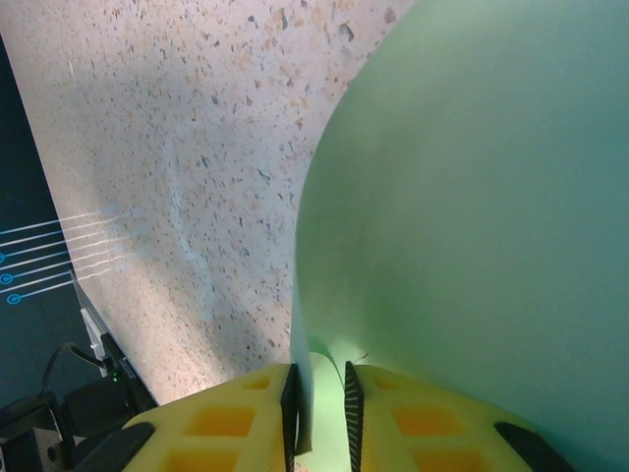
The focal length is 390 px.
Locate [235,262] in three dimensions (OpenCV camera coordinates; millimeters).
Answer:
(-32, 9, 153)

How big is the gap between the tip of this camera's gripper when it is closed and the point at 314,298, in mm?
23

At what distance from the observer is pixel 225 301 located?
172mm

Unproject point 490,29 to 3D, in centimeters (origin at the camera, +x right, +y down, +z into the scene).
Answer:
(2.7, -3.2, 5.9)

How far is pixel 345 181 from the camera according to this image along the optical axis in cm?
8.8

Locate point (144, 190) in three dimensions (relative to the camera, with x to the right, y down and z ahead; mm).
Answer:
(-96, -28, 215)

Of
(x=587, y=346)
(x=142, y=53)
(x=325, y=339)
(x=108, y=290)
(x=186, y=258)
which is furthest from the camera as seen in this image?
(x=108, y=290)

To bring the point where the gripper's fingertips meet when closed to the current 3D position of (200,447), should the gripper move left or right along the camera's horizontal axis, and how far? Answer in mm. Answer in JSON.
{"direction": "left", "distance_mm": 19}

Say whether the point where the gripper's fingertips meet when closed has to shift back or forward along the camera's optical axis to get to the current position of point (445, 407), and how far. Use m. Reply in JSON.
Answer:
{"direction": "back", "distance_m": 0.025}

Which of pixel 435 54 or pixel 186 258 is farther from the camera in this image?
pixel 186 258

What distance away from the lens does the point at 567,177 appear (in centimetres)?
5.6

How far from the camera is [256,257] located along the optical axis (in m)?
0.139

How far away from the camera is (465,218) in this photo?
0.227 feet

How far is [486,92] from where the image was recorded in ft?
0.201

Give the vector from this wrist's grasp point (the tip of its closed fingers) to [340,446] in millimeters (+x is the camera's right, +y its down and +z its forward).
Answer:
(6, 31, 28)

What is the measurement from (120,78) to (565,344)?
218mm

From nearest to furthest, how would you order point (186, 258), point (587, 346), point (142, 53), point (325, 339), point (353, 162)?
point (587, 346) < point (353, 162) < point (325, 339) < point (142, 53) < point (186, 258)

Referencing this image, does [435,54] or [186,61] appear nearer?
[435,54]

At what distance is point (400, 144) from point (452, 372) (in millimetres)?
48

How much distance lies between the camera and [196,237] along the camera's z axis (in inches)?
6.97

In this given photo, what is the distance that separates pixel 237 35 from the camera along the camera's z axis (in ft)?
0.360

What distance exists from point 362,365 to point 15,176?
0.690 meters

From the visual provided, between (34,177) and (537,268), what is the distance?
0.720 metres

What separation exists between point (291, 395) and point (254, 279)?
70 millimetres

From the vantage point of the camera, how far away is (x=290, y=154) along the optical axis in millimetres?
107

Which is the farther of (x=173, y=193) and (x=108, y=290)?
(x=108, y=290)

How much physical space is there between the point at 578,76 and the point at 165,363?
31.4cm
